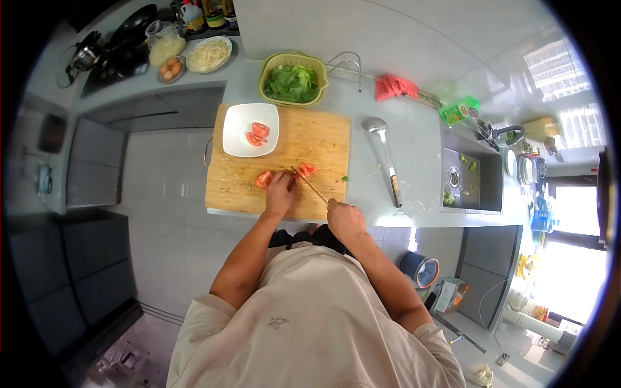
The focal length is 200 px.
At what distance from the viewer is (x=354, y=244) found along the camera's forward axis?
44.0cm

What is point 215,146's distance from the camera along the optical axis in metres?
0.580

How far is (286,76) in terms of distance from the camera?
51.2 cm

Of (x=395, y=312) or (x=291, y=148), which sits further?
(x=291, y=148)

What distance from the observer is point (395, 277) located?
0.384m

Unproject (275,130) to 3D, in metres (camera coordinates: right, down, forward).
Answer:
(-0.103, -0.197, 0.570)

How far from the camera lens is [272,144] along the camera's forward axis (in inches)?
22.26

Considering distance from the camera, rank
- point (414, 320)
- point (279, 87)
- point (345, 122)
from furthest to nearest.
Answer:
point (345, 122) → point (279, 87) → point (414, 320)

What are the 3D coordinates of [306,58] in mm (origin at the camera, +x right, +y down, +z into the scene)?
(-10, -473, 566)

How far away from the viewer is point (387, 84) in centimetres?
63.4

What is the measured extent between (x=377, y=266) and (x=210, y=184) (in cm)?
54.0

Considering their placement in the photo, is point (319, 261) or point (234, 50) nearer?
point (319, 261)

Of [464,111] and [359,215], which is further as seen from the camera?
[464,111]

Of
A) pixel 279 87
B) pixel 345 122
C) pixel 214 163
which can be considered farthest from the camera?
pixel 345 122

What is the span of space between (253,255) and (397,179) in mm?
550

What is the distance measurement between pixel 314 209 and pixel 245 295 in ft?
1.139

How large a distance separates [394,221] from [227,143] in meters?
0.621

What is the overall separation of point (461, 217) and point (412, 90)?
23.75 inches

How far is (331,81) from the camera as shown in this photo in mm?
622

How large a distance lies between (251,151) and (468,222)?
99.1cm

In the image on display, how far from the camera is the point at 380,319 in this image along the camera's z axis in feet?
0.878

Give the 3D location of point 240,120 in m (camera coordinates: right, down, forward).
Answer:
(-0.208, -0.227, 0.543)

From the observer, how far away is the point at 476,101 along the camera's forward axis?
0.521 metres
